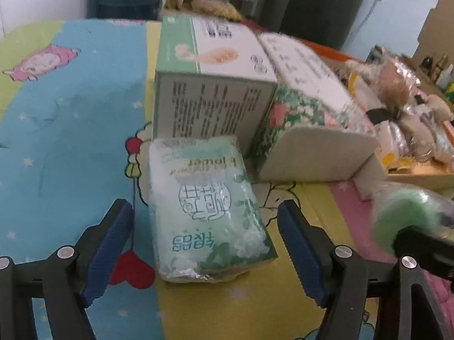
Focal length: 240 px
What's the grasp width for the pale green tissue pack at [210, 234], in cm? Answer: 5.0 centimeters.
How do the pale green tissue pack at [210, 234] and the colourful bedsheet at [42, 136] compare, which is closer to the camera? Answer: The pale green tissue pack.
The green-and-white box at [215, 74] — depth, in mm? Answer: 119 millimeters.
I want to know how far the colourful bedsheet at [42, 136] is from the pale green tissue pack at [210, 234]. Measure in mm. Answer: 138 millimeters.
